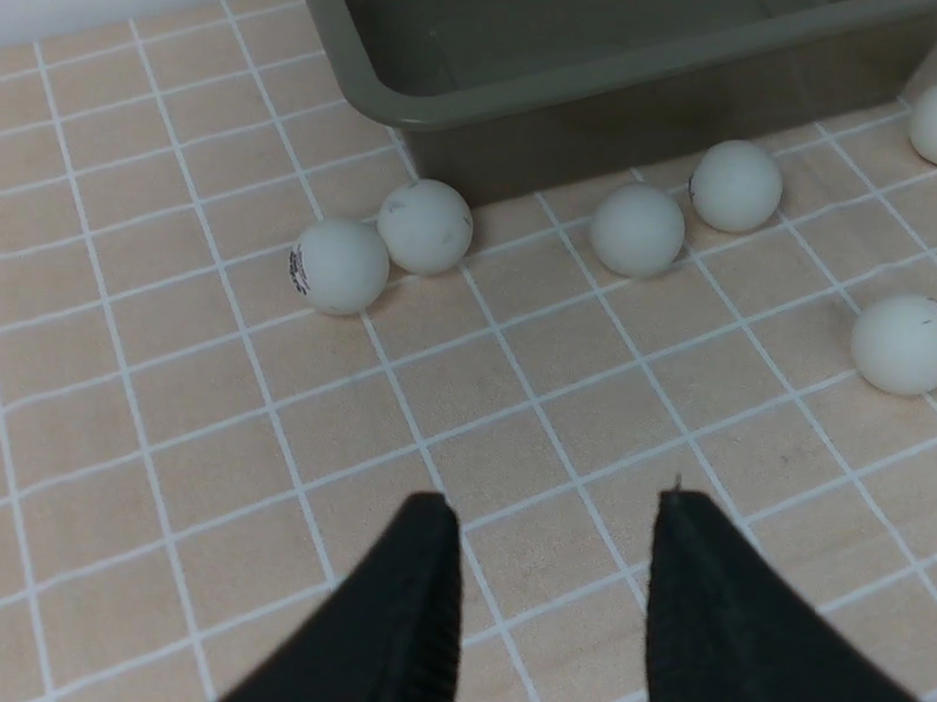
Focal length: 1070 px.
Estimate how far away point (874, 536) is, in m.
0.391
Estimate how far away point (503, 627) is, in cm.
36.7
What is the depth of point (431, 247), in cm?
43.7
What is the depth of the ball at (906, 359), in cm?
40.7
